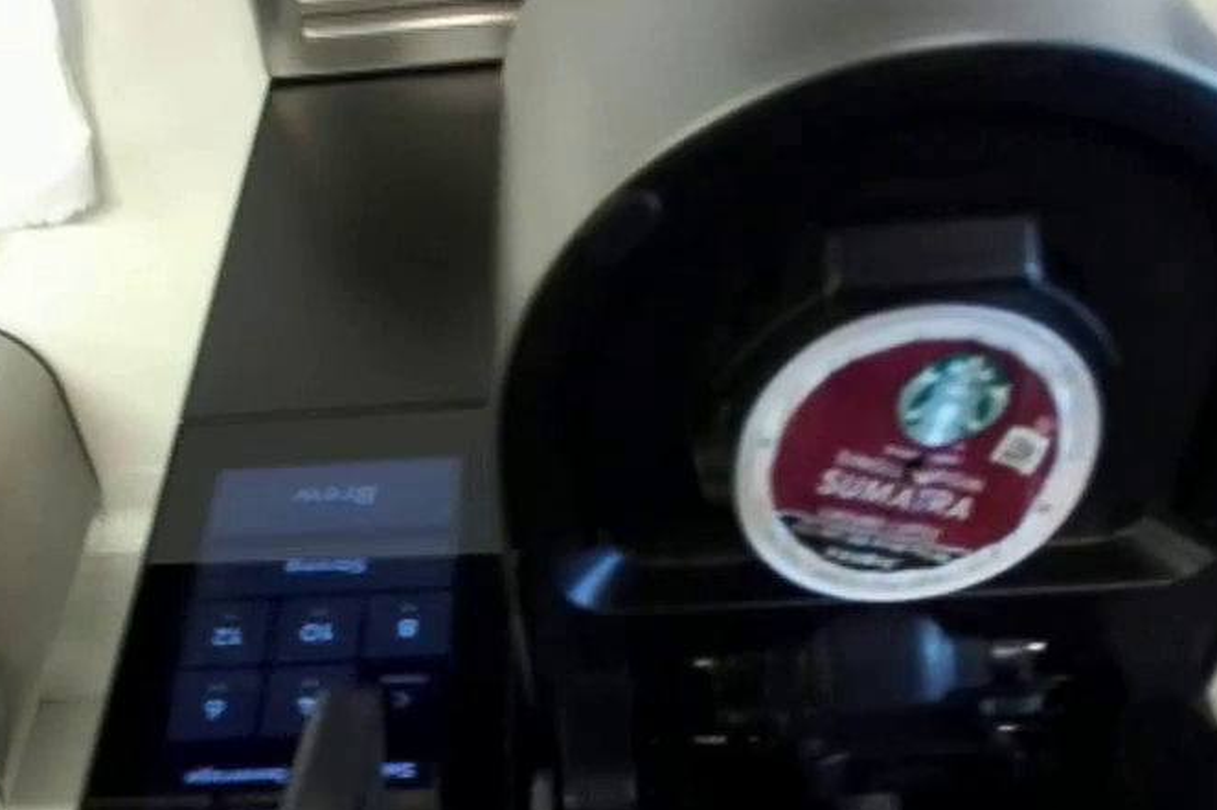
Prompt: What does the pod at <916, 454> measure across?
Response: about 5.1 cm

Prompt: From where this photo was taken, how far away is the pod at <916, 454>?
Response: about 18.9 cm

